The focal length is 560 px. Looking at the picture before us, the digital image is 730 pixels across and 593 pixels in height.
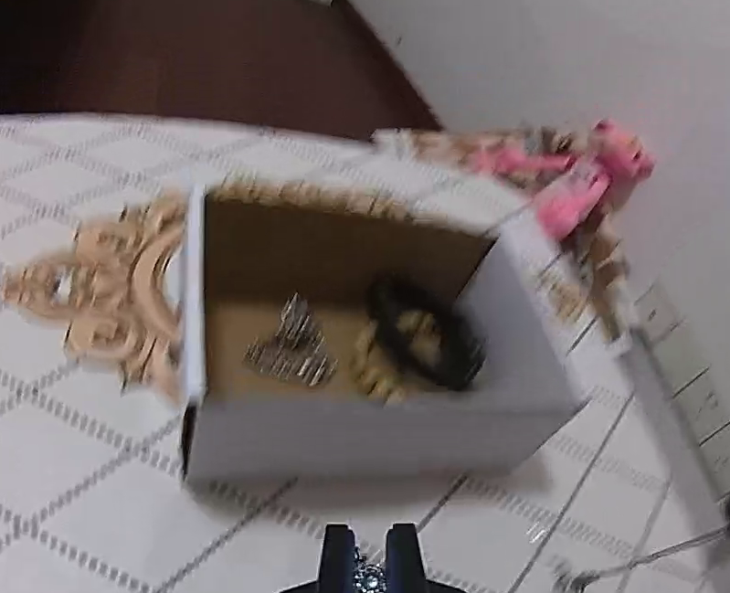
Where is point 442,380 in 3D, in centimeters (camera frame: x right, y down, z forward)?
(4.2, 4.5, 30.1)

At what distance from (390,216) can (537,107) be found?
3.205 ft

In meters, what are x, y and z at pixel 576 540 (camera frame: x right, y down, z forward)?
(0.120, 0.133, 0.277)

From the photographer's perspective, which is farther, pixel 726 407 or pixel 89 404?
pixel 726 407

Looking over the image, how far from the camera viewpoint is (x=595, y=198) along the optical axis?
0.824 metres

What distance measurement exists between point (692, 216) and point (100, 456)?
2.821 feet

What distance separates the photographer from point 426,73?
5.211 ft

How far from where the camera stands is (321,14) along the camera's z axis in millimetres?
2163

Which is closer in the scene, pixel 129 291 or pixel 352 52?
pixel 129 291

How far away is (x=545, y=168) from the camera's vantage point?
0.947 meters

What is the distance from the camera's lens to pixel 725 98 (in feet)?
2.303

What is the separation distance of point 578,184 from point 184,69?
1132 millimetres

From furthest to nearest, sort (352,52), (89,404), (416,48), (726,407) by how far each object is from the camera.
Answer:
(352,52) → (416,48) → (726,407) → (89,404)

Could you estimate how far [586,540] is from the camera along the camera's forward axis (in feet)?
0.914

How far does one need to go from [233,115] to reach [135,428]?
1237 mm

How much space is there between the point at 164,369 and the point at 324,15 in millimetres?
2264

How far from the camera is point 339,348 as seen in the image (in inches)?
12.31

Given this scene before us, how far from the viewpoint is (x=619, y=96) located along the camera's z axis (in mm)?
910

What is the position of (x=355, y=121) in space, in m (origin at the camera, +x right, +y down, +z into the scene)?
(-0.025, -0.492, 1.522)

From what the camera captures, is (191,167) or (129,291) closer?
(129,291)

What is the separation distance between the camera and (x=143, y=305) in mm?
289

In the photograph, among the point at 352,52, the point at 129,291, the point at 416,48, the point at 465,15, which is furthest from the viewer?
the point at 352,52

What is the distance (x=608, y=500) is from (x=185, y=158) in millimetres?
372
